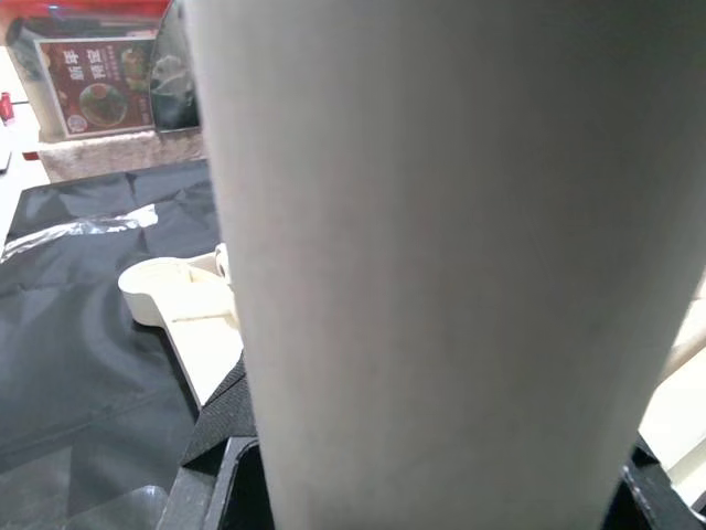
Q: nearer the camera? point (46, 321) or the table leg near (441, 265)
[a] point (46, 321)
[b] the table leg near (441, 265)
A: b
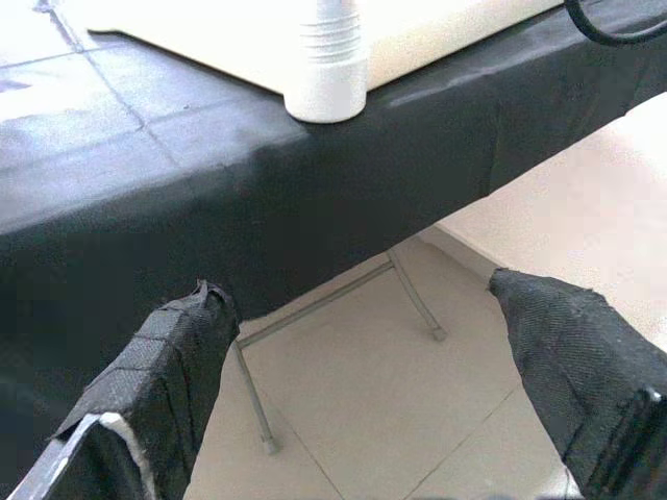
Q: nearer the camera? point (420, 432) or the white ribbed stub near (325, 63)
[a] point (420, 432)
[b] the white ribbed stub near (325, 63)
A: b
